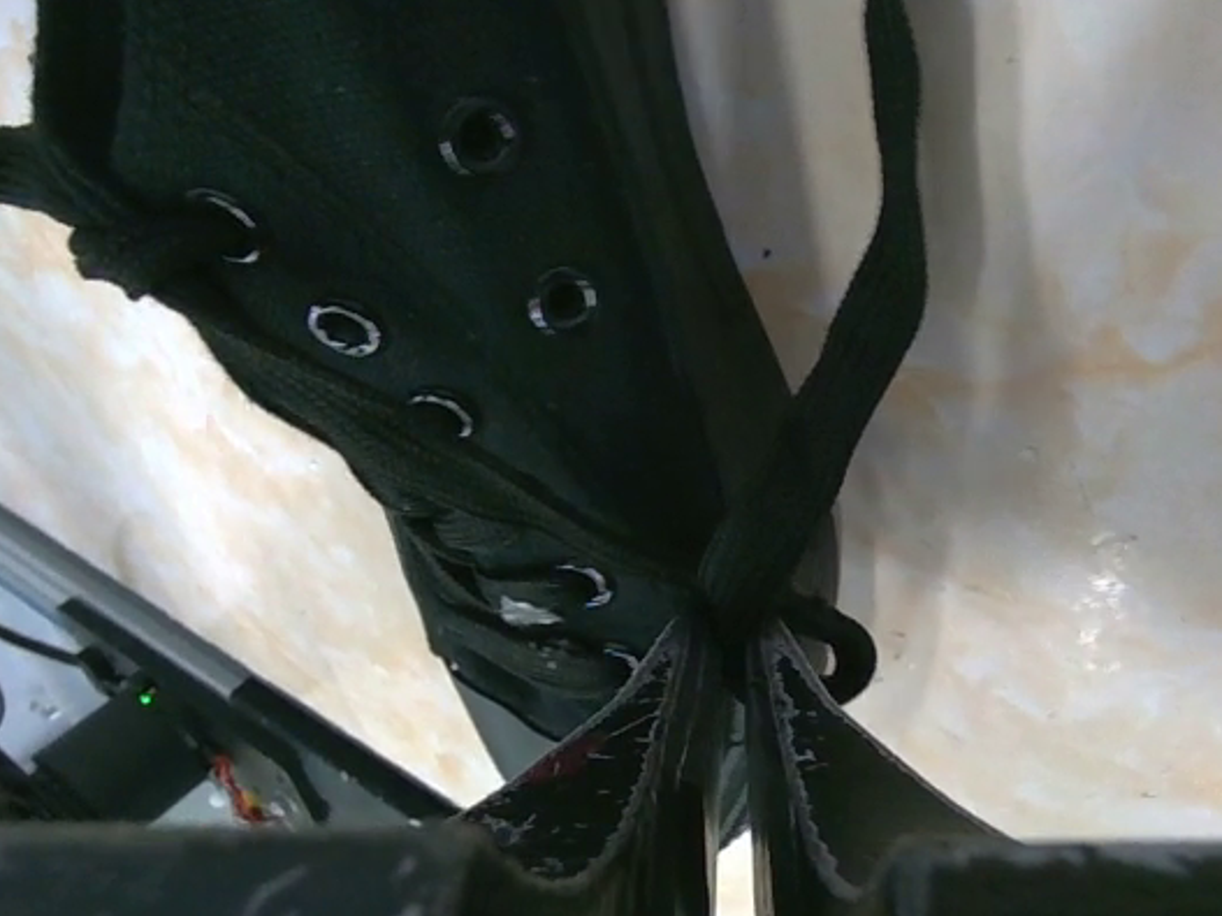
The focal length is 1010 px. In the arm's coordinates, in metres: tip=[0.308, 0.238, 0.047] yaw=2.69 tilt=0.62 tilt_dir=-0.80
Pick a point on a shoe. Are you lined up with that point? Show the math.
Shoe: at (353, 142)
Going straight down, the gripper lands at: (825, 530)
Offset right in the image ≈ -0.033 m
Offset up in the image ≈ 0.072 m
Image right, in the arm's axes = (cos(yaw), sin(yaw)) = (cos(2.69), sin(2.69)) = (-0.900, 0.436)
Image up, in the arm's axes = (-sin(yaw), cos(yaw)) = (-0.436, -0.900)
Move = offset right × image right + offset up × image up = -0.033 × (-0.900, 0.436) + 0.072 × (-0.436, -0.900) = (-0.002, -0.079) m
Target = tip + move = (0.308, 0.238) + (-0.002, -0.079) = (0.306, 0.159) m
Distance to move = √((-0.002)² + (-0.079)²) = 0.079 m
Lined up (within 0.02 m)? 0.079 ≥ 0.02, so no
